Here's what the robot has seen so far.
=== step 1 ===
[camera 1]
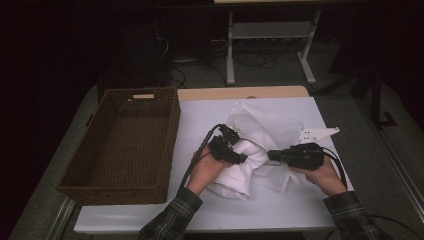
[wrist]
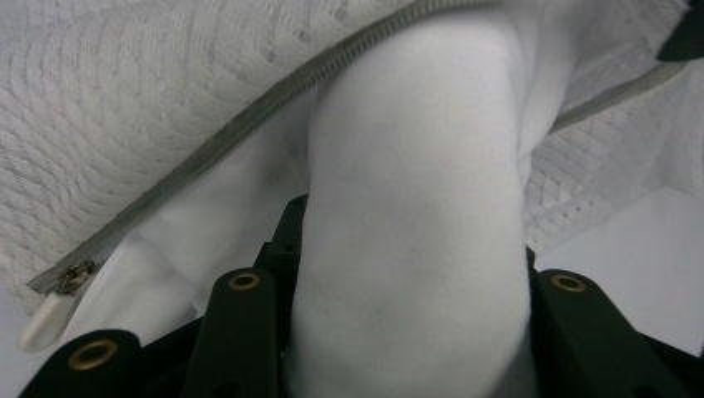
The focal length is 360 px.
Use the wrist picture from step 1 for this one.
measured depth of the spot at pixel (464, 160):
0.060 m.
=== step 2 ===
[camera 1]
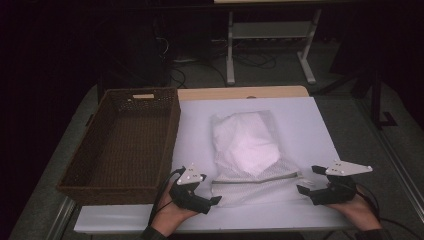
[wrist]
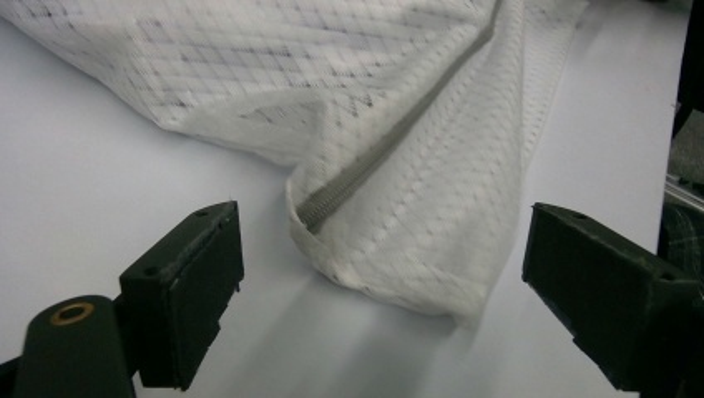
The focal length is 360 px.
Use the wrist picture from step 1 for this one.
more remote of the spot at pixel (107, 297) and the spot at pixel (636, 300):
The spot at pixel (636, 300).
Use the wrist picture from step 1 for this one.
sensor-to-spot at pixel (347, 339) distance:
0.060 m.
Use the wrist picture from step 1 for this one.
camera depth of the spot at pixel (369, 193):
0.064 m.
